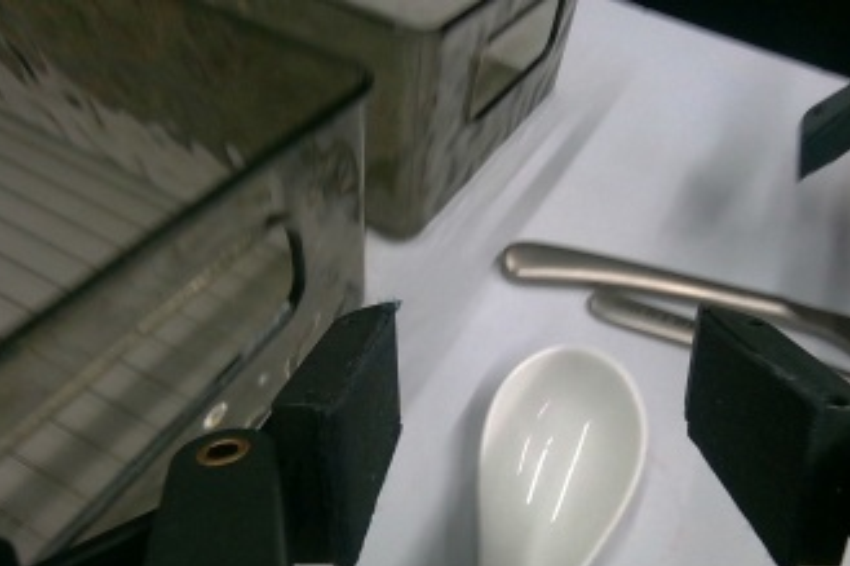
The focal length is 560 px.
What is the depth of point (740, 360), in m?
0.08
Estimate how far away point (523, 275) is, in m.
0.20
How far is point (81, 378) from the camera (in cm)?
8.6
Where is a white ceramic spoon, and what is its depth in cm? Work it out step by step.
Location: (561, 440)
Edge pixels: (479, 484), (634, 484)
Size in the image = 634 - 479 = 155 px
Physical size ≈ 4.4 cm
Distance from the camera = focal length * physical size / size in the image = 560 * 4.4 / 155 = 15.9 cm
